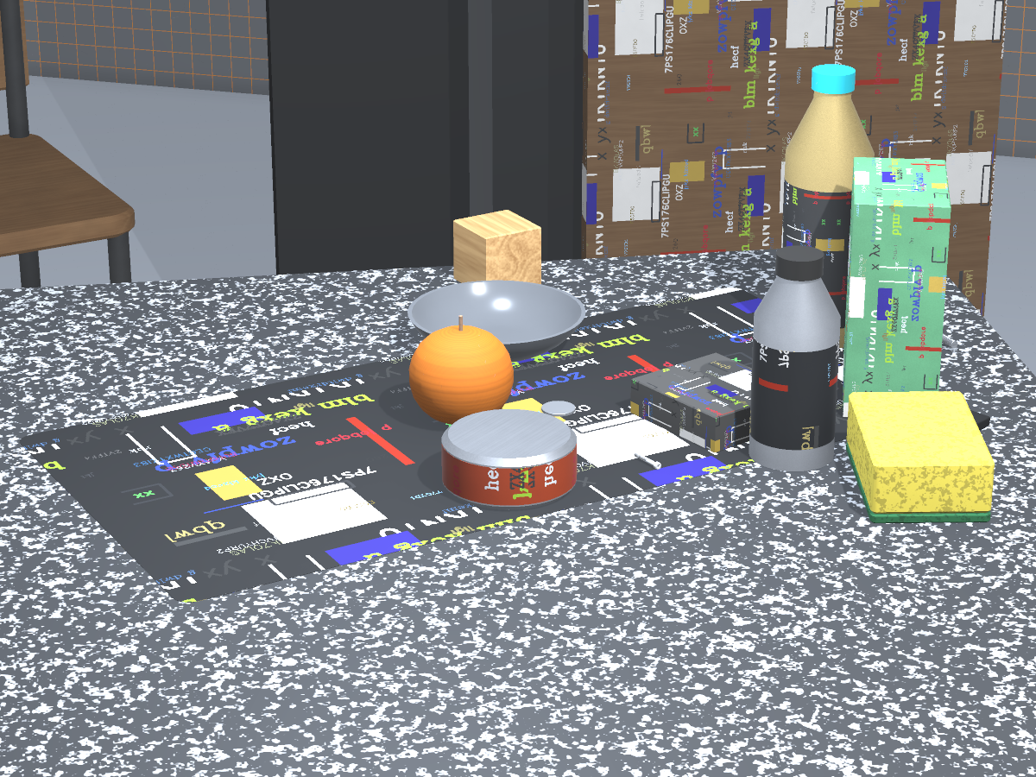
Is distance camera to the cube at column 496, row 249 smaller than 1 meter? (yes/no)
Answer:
no
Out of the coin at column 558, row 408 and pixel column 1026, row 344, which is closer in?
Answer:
coin at column 558, row 408
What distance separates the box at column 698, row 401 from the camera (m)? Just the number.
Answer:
1.71
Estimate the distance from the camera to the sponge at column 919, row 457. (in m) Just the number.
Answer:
1.59
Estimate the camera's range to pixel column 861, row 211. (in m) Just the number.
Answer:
1.69
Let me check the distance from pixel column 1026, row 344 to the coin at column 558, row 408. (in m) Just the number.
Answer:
2.57
